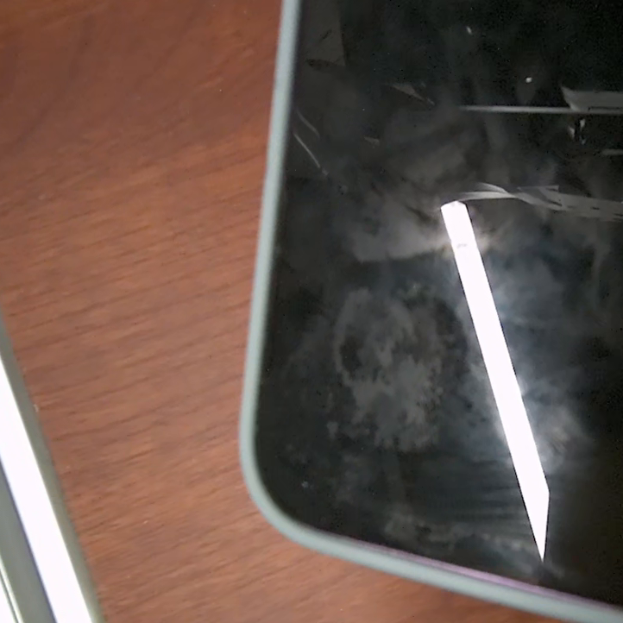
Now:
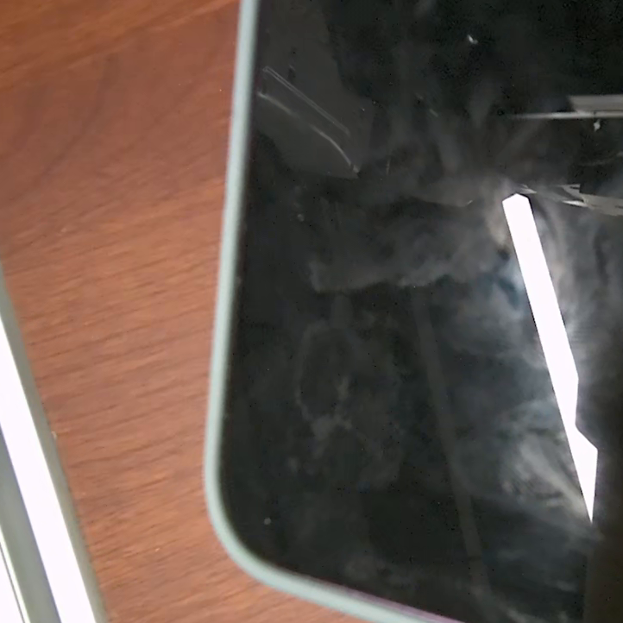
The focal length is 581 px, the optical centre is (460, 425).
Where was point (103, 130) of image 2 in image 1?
[80, 95]
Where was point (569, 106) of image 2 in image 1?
moved
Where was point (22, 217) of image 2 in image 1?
out of view
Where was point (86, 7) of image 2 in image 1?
out of view
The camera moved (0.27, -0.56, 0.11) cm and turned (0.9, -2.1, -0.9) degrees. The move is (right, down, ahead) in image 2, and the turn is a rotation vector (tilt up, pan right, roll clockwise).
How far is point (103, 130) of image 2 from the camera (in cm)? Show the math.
In image 1: (80, 95)
Lens distortion: small, but non-square pixels can throw off triangulation
Depth: about 14.5 cm
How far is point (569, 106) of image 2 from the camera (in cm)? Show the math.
In image 1: it moved, so can't triangulate
Depth: about 6.8 cm
